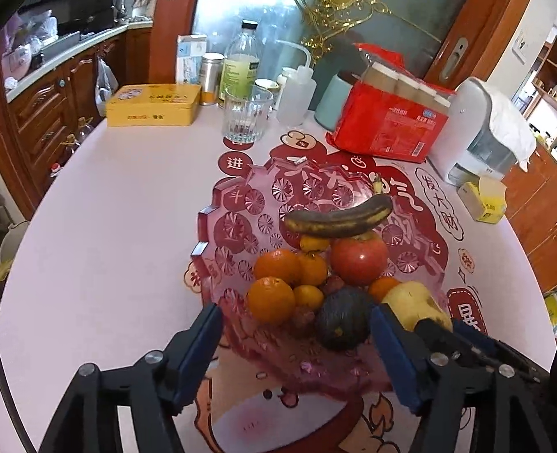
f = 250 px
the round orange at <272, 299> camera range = 8 inches
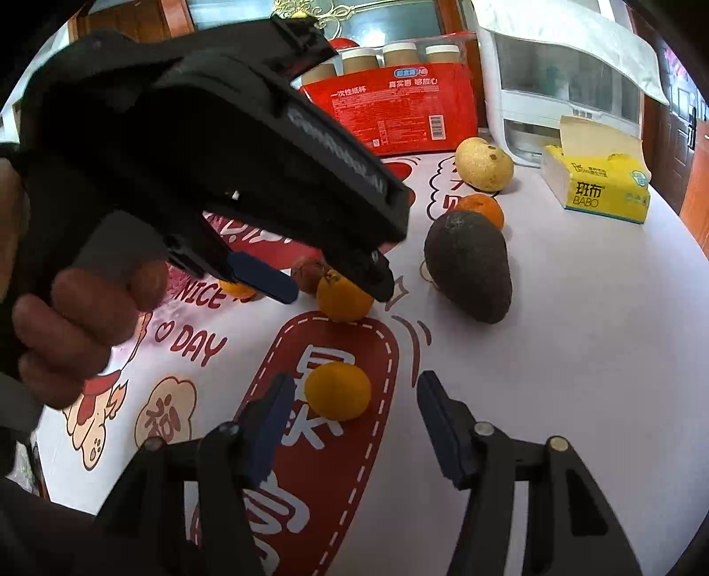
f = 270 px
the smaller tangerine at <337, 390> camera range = 5 inches
